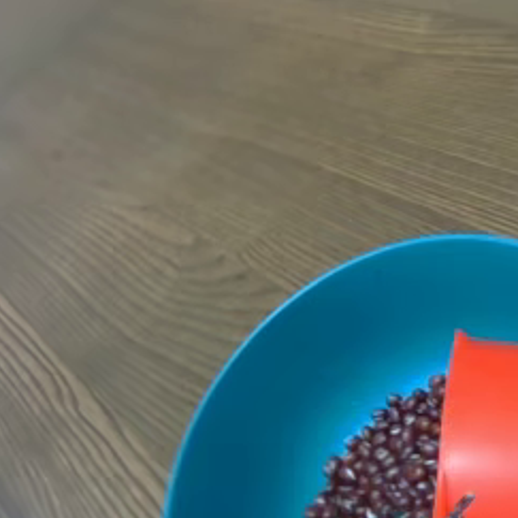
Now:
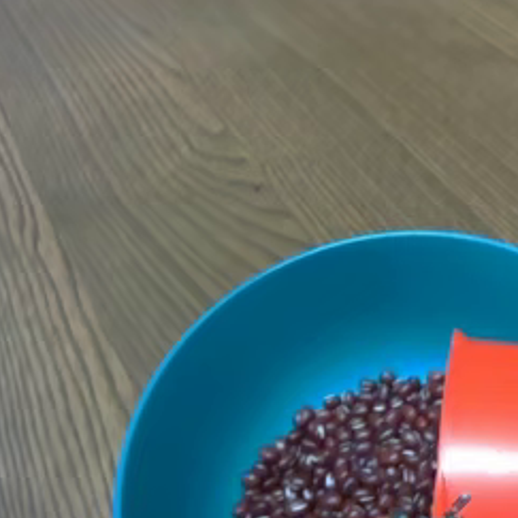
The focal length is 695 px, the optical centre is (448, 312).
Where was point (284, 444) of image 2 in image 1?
[324, 498]
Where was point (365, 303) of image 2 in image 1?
[341, 343]
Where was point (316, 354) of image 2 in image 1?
[320, 407]
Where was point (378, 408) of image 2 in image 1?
[394, 431]
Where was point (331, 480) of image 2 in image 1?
[372, 515]
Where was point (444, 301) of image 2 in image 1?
[408, 311]
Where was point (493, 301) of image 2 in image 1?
[449, 292]
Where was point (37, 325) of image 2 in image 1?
[101, 478]
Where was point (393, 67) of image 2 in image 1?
[320, 113]
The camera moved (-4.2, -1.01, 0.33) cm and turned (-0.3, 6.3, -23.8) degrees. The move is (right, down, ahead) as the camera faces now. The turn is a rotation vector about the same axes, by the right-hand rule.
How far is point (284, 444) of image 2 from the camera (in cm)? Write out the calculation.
In image 1: (324, 498)
Lens distortion: small
Without the rotation = (324, 498) rotated by (0.3, -6.3, 23.8) degrees = (179, 416)
Shift in x = 179 - 284 = -105 px
Pixels from centre = 179 - 448 = -269 px
Depth = (focal length * move right - pixels from centre * move ahead) / shift = (695 * (-4.2) - (-269) * 0.33) / (-105) = (-2919 - (-88.77)) / (-105) = -2830.23 / (-105) = 27.0 cm
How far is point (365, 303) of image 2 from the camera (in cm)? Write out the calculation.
In image 1: (341, 343)
Lens distortion: small
Without the rotation = (341, 343) rotated by (0.3, -6.3, 23.8) degrees = (261, 277)
Shift in x = 261 - 365 = -104 px
Pixels from centre = 261 - 448 = -187 px
Depth = (focal length * move right - pixels from centre * move ahead) / shift = (695 * (-4.2) - (-187) * 0.33) / (-104) = (-2919 - (-61.71)) / (-104) = -2857.29 / (-104) = 27.5 cm
